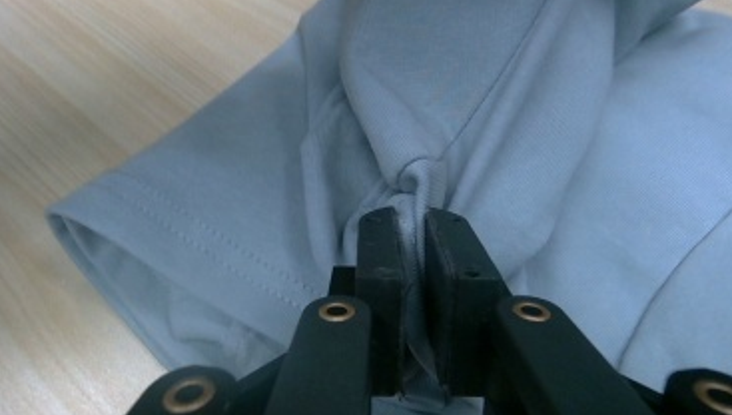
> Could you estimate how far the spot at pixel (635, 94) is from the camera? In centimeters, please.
About 16.6 centimeters.
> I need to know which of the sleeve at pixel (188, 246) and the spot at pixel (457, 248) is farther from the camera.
The sleeve at pixel (188, 246).
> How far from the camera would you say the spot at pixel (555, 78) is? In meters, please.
About 0.147 meters.
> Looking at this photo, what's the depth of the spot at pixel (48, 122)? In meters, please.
About 0.168 meters.
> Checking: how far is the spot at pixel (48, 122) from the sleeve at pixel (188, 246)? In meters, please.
About 0.096 meters.
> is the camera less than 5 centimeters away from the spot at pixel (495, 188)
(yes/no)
No.
